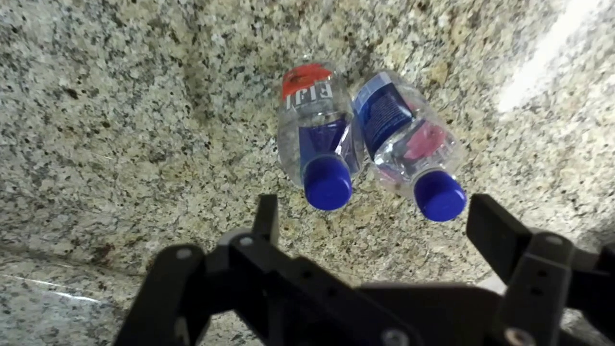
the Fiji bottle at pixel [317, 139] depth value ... 240 mm.
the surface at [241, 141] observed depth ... 398 mm.
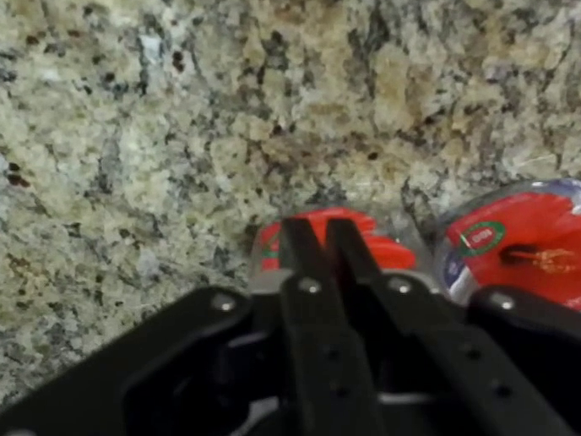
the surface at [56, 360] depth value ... 263 mm.
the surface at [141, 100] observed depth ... 212 mm.
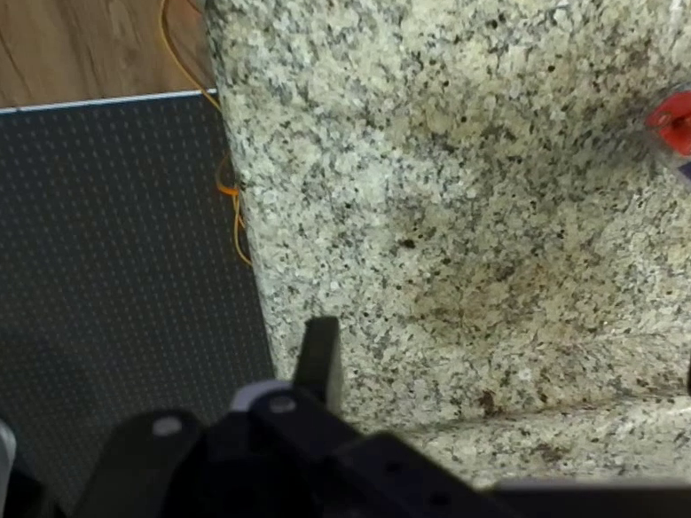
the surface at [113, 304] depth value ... 1620 mm.
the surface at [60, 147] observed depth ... 1390 mm.
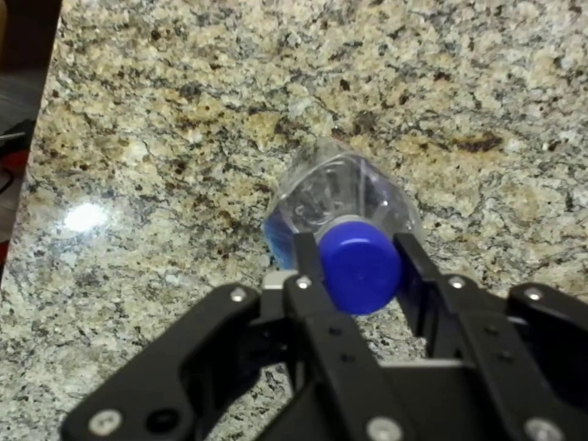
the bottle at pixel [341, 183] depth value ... 198 mm.
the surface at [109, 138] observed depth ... 322 mm.
